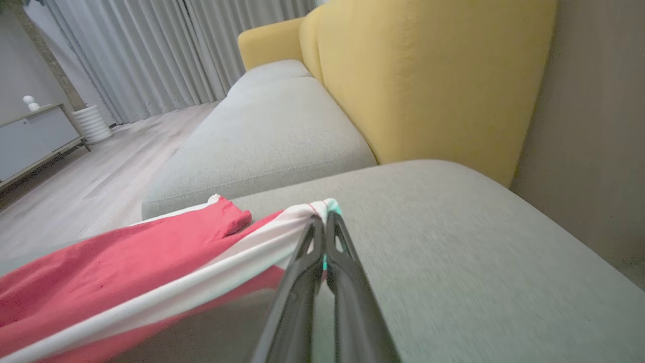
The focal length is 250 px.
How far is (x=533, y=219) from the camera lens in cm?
27.4

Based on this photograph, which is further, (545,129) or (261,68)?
(261,68)

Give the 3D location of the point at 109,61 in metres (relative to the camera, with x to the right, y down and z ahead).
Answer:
(-2.659, -1.746, 2.959)

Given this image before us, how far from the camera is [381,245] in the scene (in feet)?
0.846

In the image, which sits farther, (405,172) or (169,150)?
(169,150)

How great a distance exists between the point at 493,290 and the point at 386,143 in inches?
15.65

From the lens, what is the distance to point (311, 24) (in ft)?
4.735

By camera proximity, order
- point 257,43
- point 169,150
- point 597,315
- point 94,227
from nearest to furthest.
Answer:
point 597,315
point 94,227
point 169,150
point 257,43

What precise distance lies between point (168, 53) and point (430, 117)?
374.1 cm

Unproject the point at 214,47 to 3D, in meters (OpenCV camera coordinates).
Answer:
(-1.361, -1.933, 3.064)

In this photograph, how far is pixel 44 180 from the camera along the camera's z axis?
78.49 inches

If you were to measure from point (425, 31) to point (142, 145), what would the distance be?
2.611m

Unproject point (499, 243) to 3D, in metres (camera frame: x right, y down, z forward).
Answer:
(0.173, 0.041, 0.240)

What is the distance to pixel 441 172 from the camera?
37.5 cm

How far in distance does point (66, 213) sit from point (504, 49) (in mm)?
2084

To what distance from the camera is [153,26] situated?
2863mm

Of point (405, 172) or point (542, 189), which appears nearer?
point (405, 172)

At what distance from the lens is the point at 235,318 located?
0.699 ft

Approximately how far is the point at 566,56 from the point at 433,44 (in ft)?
0.835

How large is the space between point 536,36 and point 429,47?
0.631 ft

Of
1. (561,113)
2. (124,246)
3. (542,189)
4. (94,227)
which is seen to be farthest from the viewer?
(94,227)

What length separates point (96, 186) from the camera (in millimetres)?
1627

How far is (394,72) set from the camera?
44.4 cm
